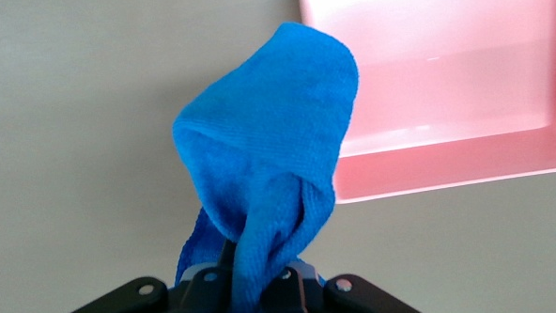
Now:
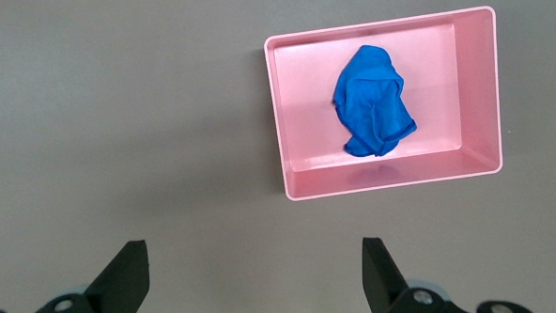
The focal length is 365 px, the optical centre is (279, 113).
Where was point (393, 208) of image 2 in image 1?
[454, 202]
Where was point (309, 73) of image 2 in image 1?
[353, 26]
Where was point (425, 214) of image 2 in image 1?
[493, 209]
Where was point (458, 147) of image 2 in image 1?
[545, 124]
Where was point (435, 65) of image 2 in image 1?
[524, 15]
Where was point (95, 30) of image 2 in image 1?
out of view
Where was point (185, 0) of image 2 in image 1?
out of view
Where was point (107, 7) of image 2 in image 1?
out of view
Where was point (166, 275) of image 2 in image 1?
hidden
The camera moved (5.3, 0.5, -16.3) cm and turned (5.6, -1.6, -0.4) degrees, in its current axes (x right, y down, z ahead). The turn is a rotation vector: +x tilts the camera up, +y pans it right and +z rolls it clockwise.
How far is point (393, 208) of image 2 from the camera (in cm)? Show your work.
Same point in image 1: (454, 202)
Lens distortion: small
With the camera's turn undone = (454, 202) rotated by (-5.6, 1.6, 0.4) degrees = (471, 244)
Shift in x = 471 - 393 = 78 px
Pixels from centre = 471 - 279 = 192 px
Depth = (focal length × move right - pixels from centre × move ahead) / shift = (365 × 5.3 - 192 × (-16.3)) / 78 = (1934.5 - (-3129.6)) / 78 = 5064.1 / 78 = 64.9 cm
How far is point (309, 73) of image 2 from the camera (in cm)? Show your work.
Same point in image 1: (353, 26)
Lens distortion: small
With the camera's turn undone = (353, 26) rotated by (-5.6, 1.6, 0.4) degrees = (363, 63)
Shift in x = 363 - 309 = 54 px
Pixels from centre = 363 - 279 = 84 px
Depth = (focal length × move right - pixels from centre × move ahead) / shift = (365 × 5.3 - 84 × (-16.3)) / 54 = (1934.5 - (-1369.2)) / 54 = 3303.7 / 54 = 61.2 cm
